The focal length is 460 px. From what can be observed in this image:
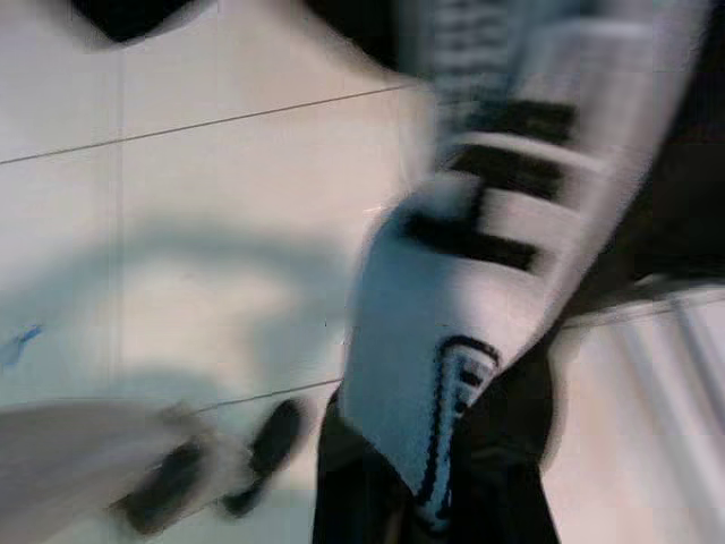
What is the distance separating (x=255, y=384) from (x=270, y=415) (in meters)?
0.053

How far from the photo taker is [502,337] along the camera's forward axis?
0.209ft

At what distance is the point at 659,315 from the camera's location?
0.661 meters

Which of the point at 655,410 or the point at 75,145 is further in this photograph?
the point at 75,145

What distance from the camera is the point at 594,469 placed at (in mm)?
614

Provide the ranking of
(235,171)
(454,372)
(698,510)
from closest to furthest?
(454,372) → (698,510) → (235,171)

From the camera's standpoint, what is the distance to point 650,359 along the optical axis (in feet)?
2.115

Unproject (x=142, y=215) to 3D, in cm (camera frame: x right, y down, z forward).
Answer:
(-40.2, -9.1, 84.1)

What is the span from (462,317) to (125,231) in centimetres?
89.0

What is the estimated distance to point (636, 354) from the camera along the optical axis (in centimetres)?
65.0

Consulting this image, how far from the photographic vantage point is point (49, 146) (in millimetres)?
886

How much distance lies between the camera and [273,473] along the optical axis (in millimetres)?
642

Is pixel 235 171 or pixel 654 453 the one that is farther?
pixel 235 171

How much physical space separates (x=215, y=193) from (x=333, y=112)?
26.5cm

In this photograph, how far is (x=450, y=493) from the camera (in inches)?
2.61

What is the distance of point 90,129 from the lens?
90.1 cm

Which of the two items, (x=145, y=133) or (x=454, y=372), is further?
(x=145, y=133)

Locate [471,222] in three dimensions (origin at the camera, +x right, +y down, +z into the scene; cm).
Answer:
(1.6, -0.6, 6.8)

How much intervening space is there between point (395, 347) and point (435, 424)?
12mm

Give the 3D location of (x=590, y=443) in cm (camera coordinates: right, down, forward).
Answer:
(31.2, 24.2, 62.4)

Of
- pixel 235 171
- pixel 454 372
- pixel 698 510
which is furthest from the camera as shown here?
pixel 235 171

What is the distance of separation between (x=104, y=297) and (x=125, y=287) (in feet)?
0.119

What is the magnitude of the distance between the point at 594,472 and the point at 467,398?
676mm
